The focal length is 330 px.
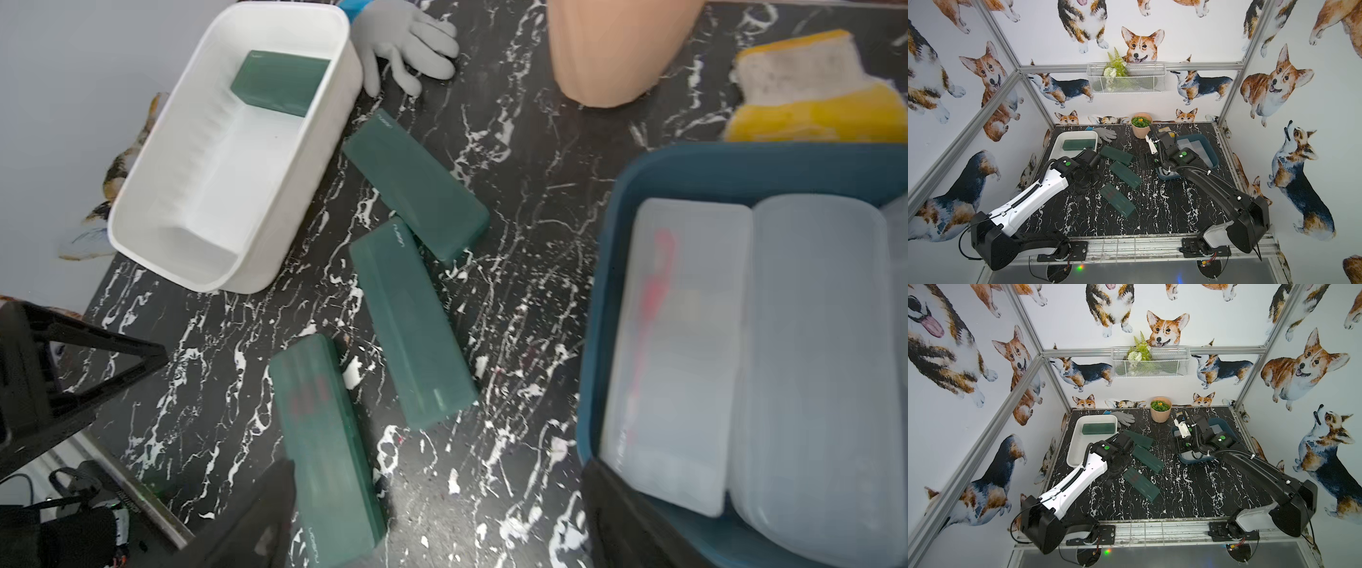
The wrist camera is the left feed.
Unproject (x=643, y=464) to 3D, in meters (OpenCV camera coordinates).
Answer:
(0.128, 0.114, 0.224)

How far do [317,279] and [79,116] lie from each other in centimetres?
44.1

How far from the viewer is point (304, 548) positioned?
0.319m

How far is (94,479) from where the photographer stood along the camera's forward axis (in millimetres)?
379

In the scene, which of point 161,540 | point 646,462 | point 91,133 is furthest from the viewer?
point 91,133

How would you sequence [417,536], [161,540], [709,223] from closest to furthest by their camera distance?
[709,223], [417,536], [161,540]

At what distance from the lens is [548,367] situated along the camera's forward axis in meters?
0.303

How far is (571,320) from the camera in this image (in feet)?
1.012

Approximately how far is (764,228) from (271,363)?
0.447 meters

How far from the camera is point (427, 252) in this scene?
1.180 ft

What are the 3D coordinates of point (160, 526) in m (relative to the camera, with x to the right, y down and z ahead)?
(-0.340, 0.262, 0.355)

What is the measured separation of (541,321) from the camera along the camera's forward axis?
0.314 m

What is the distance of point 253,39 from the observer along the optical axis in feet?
1.506

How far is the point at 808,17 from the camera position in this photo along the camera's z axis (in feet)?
1.073

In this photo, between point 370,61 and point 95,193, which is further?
point 95,193

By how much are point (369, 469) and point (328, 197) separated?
30.0 cm

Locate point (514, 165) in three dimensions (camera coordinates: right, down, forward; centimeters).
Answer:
(6.6, -12.1, 36.1)

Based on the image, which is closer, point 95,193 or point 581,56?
point 581,56

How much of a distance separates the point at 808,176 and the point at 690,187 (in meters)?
0.068

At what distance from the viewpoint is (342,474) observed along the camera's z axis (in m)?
0.301

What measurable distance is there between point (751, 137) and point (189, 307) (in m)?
0.652

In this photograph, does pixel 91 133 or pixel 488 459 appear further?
pixel 91 133

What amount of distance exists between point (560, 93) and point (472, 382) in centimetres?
30.6
